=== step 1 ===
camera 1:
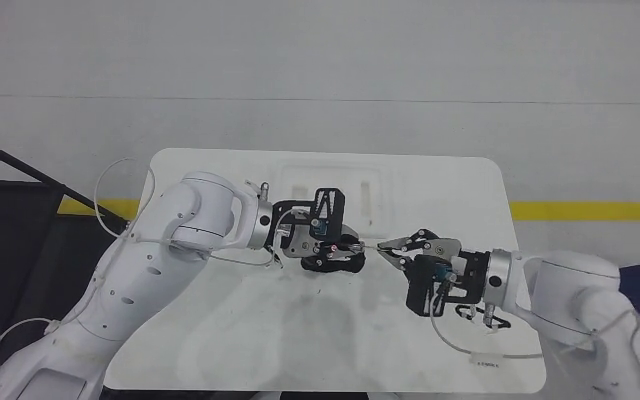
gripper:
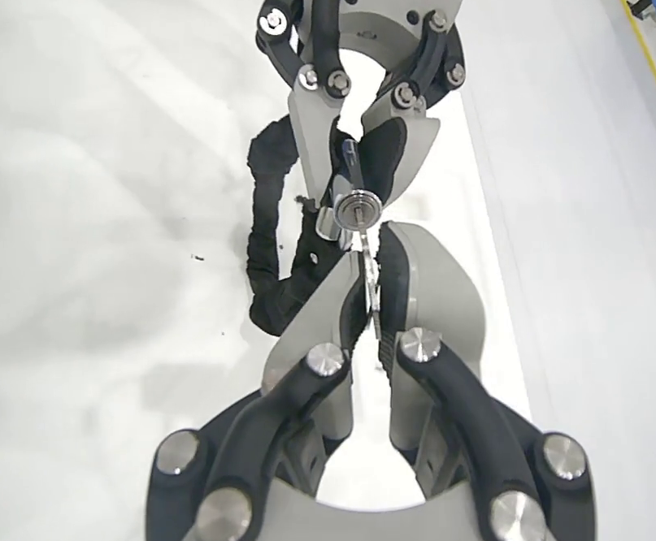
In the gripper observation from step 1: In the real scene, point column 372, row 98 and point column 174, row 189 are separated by 28.3 centimetres, point to point.
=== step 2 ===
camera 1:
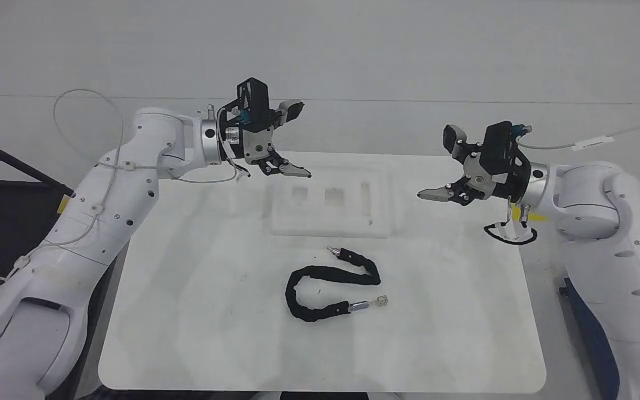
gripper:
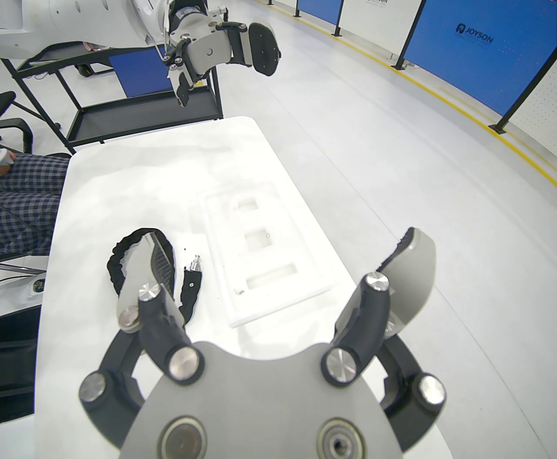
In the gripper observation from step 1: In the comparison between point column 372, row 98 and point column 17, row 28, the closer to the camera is point column 17, row 28.
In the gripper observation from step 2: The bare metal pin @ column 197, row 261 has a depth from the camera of 43.6 centimetres.
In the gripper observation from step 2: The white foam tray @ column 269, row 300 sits 36.6 centimetres from the camera.
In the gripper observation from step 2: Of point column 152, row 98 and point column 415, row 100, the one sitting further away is point column 415, row 100.
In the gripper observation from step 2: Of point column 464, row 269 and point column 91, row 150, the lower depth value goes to point column 91, row 150.
